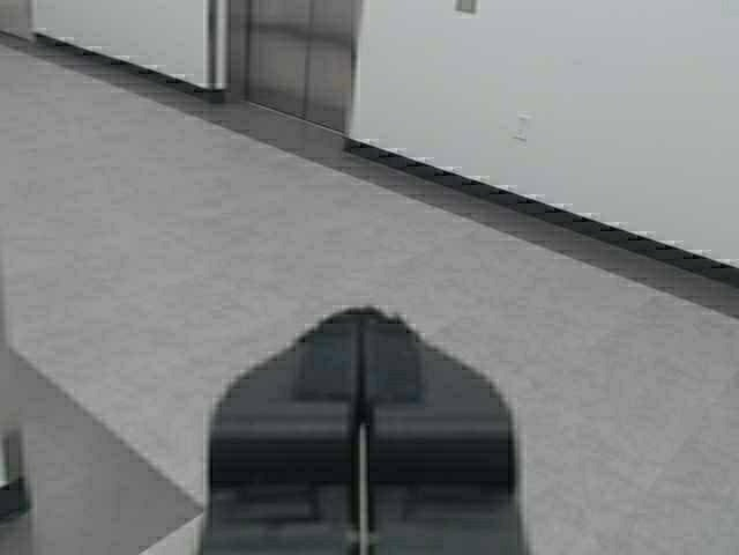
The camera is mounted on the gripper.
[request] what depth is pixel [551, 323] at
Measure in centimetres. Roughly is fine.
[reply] about 272 centimetres
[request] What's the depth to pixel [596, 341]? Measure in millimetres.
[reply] about 2633 millimetres
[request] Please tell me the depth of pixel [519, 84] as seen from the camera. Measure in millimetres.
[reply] about 3552 millimetres
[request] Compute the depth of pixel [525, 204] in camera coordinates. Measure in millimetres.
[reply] about 3699 millimetres
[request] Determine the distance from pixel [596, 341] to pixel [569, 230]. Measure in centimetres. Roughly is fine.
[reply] about 107 centimetres
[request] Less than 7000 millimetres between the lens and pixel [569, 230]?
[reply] yep
